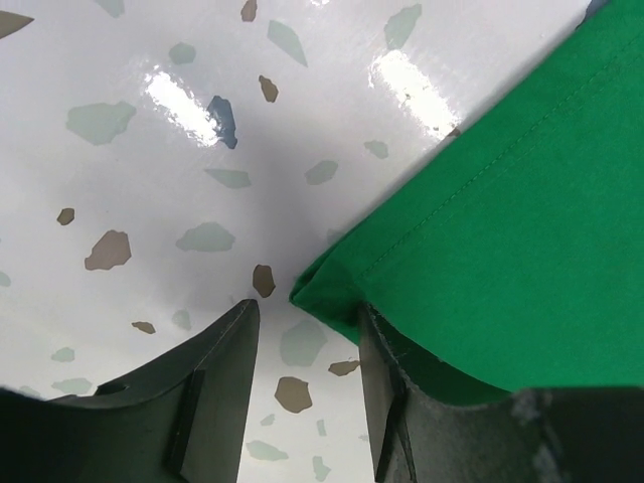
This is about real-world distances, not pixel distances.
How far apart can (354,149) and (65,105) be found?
9.0cm

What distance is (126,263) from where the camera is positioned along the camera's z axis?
14.1cm

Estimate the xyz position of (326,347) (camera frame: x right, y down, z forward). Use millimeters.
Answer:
(-1, 42, 160)

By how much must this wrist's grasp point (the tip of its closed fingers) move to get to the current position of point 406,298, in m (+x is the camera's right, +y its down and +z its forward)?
(0.038, -0.004, 0.002)

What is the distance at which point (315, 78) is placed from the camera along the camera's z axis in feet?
0.390

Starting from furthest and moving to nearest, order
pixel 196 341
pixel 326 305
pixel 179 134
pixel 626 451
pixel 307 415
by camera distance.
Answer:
pixel 307 415
pixel 326 305
pixel 179 134
pixel 196 341
pixel 626 451

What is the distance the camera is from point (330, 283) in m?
0.145

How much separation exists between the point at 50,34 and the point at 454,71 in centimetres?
11.9

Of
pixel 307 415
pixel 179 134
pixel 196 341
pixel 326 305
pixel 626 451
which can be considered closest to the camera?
pixel 626 451

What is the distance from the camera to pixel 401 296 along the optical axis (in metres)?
0.150

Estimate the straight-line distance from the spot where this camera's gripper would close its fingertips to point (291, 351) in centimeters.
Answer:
2.4

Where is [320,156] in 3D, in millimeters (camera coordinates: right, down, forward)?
(-3, -29, 129)

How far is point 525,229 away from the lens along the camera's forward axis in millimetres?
141

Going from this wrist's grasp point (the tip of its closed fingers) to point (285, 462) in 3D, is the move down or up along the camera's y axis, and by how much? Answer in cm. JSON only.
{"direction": "down", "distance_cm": 8.0}

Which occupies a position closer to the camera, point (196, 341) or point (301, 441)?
point (196, 341)

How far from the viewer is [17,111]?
0.389 feet

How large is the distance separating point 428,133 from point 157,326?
123 millimetres

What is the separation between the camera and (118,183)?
5.08 inches

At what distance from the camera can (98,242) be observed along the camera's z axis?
137 millimetres

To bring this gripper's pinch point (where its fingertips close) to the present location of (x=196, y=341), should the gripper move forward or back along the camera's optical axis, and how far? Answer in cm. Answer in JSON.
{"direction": "back", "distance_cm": 4.7}

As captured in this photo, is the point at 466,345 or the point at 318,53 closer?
the point at 318,53

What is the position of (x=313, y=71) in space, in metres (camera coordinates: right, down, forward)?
(-0.005, -0.052, 0.118)

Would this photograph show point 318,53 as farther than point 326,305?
No

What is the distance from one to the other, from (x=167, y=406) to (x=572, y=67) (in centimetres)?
14.1

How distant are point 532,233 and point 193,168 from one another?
0.121 m

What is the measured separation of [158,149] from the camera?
125mm

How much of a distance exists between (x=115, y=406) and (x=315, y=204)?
9.5 centimetres
